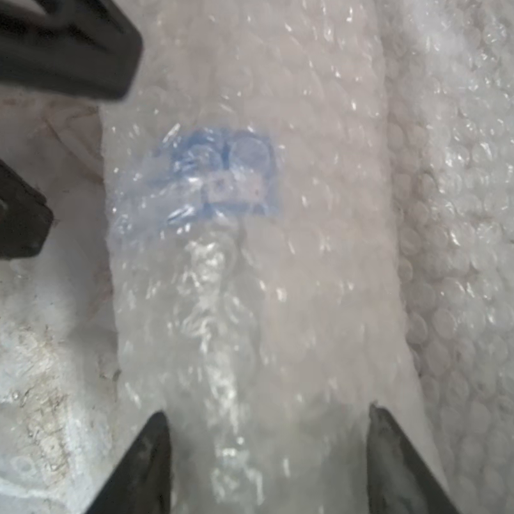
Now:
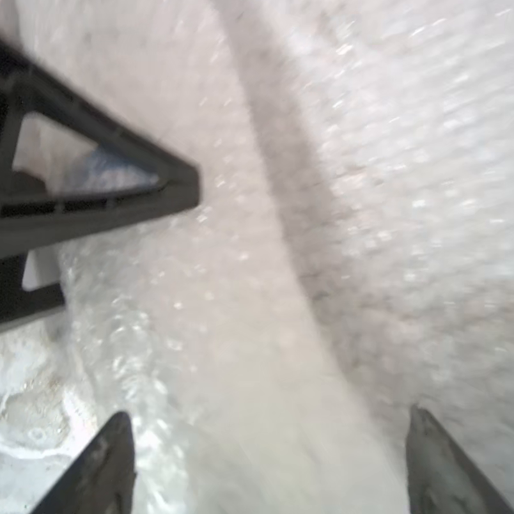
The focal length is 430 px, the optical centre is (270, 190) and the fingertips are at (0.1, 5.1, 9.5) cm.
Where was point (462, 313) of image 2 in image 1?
out of view
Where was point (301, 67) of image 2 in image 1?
[431, 66]
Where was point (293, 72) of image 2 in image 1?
[419, 70]
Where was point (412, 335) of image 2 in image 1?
out of view
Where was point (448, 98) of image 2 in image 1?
out of view
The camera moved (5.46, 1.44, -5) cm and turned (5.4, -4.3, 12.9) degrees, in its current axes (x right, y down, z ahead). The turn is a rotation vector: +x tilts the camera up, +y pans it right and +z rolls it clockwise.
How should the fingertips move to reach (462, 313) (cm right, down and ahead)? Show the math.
Same point in image 1: out of view, so can't triangulate
Depth by eye: about 17.8 cm
Right of the camera: about 7.9 cm
Down from the camera: about 4.8 cm
Offset = (right, down, depth) - fingertips = (7.9, 4.8, 17.8) - (0.1, 5.1, 9.5) = (7.8, -0.3, 8.3) cm
Between the fingers? no
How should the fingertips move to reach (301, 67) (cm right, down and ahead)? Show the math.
Same point in image 1: (431, 66)
Lens distortion: small
Corrected for the turn = (431, 66) rotated by (-5.4, 4.3, -12.9) degrees = (436, 70)
Parallax in x = 436 - 301 = 135 px
Pixels from centre = 436 - 270 = 166 px
Depth = (focal length * move right - pixels from centre * move ahead) / parallax = (430 * 5.46 - 166 * (-5)) / 135 = (2347.8 - (-830)) / 135 = 3177.8 / 135 = 23.5 cm
Right of the camera: about 1.7 cm
Down from the camera: about -6.3 cm
Offset = (right, down, depth) - fingertips = (1.7, -6.3, 23.5) - (0.1, 5.1, 9.5) = (1.6, -11.4, 14.0) cm
Between the fingers? no
